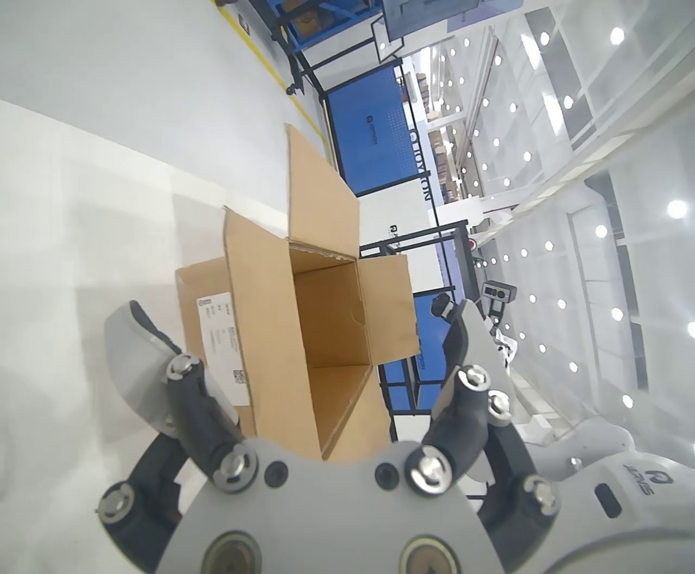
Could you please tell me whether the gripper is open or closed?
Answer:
The gripper is open, with its two fingers spread apart.
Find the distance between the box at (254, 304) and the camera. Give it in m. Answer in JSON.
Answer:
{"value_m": 0.17}
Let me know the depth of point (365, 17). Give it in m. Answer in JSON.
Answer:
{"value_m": 2.39}
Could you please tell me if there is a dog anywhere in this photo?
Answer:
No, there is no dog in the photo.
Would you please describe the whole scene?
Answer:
A two-fingered grey and black gripper is in front of an open cardboard box with its flaps spread out. The view is tilted sideways, showing a pale surface on the left and a large indoor space with blue panels, black frames and many ceiling lights on the right.
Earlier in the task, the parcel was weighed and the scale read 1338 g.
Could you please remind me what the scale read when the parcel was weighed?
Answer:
The scale read 1338 g.
